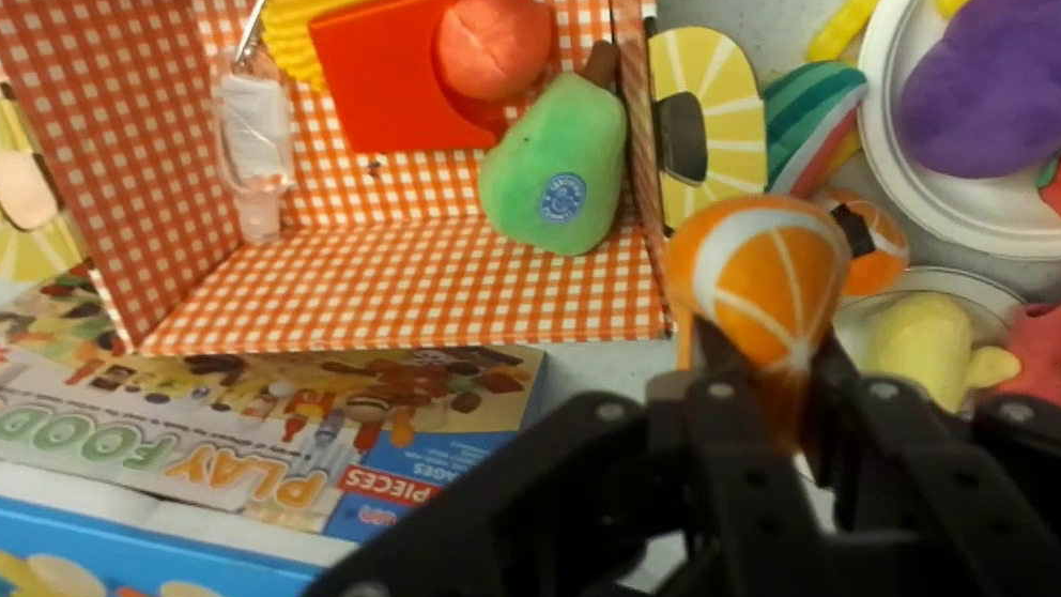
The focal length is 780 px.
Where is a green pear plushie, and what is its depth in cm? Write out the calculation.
Position in the image: (560, 170)
Opposite edges: (507, 236), (624, 110)
Size in the image = sqrt((624 - 507)^2 + (236 - 110)^2) = 172 px
True size: about 7.6 cm
Depth = focal length * true size / size in the image = 780 * 7.6 / 172 = 34.5 cm
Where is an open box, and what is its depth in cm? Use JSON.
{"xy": [398, 287], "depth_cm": 37.6}
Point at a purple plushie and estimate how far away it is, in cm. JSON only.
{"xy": [1014, 78], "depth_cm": 30.1}
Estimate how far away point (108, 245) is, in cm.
35.5
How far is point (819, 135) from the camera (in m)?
0.326
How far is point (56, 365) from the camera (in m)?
0.373
